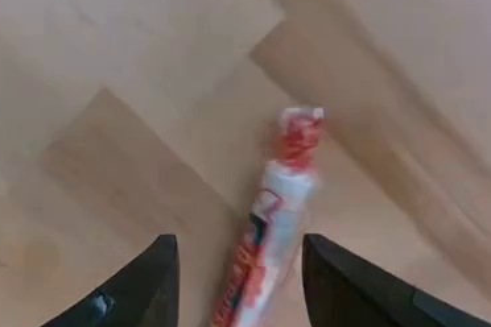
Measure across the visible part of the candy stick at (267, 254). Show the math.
True size: about 1.6 cm
Edges: (236, 244), (290, 262)
Size in pixels = sqrt((290 - 236)^2 + (262 - 244)^2) = 57 px
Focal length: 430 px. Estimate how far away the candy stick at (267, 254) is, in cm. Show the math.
Depth = focal length * true size / size in pixels = 430 * 1.6 / 57 = 12.1 cm
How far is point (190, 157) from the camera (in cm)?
11.7
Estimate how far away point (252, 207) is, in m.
0.119
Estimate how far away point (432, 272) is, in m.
0.124
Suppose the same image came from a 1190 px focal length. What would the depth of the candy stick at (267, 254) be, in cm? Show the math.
Depth = focal length * true size / size in pixels = 1190 * 1.6 / 57 = 33.4 cm
